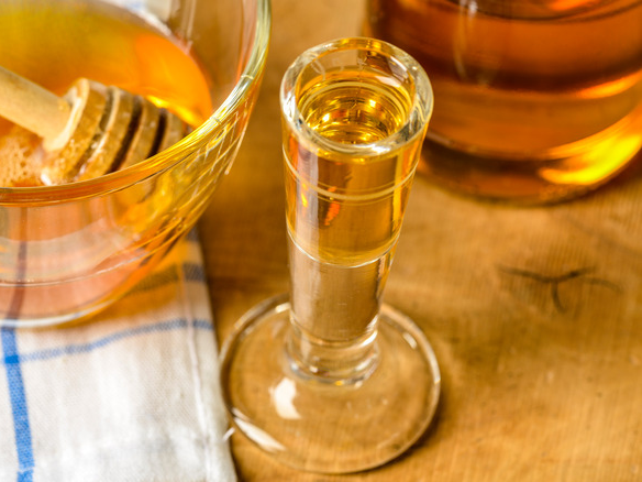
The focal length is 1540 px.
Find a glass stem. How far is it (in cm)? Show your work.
Location: (334, 317)
Opposite edges: (333, 383), (335, 264)
Apparent size = √((335 - 333)² + (383 - 264)²) = 119 px
Physical size ≈ 2.9 cm
Distance = focal length · physical size / apparent size = 1540 · 2.9 / 119 = 37.5 cm
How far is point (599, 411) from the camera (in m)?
0.393
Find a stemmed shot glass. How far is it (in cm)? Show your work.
Location: (340, 273)
Opposite edges: (320, 471), (360, 39)
Apparent size = √((360 - 320)² + (471 - 39)²) = 434 px
Physical size ≈ 10.2 cm
Distance = focal length · physical size / apparent size = 1540 · 10.2 / 434 = 36.2 cm
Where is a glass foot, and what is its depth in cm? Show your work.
Location: (325, 403)
Opposite edges: (222, 381), (435, 409)
Apparent size = √((435 - 222)² + (409 - 381)²) = 215 px
Physical size ≈ 5.5 cm
Distance = focal length · physical size / apparent size = 1540 · 5.5 / 215 = 39.4 cm
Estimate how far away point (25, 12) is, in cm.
42.2
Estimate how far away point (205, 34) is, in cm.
41.4
